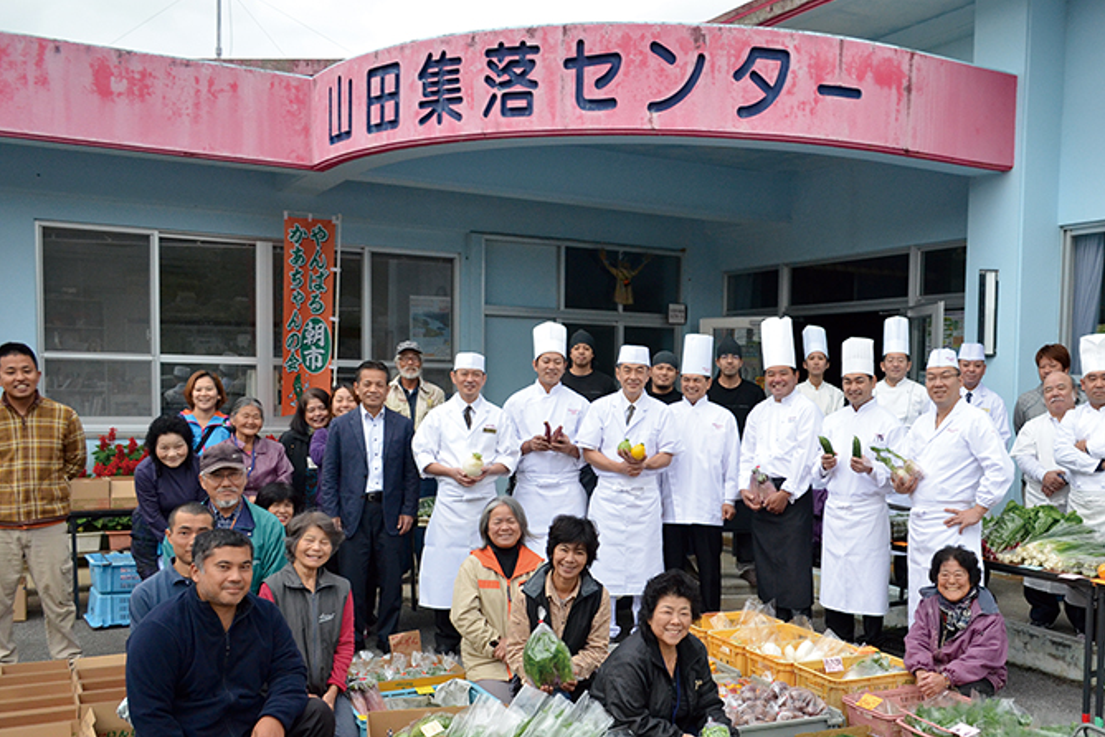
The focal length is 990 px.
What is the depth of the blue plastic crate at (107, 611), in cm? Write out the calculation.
Endpoints: (84, 615), (129, 615)
Physical size ≈ 30.0 cm
Size in pixels = 129 − 84 = 45 px
Depth = focal length × physical size / size in pixels = 990 × 30.0 / 45 = 660.0 cm
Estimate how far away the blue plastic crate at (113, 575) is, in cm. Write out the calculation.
Endpoints: (90, 576), (140, 576)
Physical size ≈ 32.6 cm
Size in pixels = 140 − 90 = 50 px
Depth = focal length × physical size / size in pixels = 990 × 32.6 / 50 = 645.5 cm
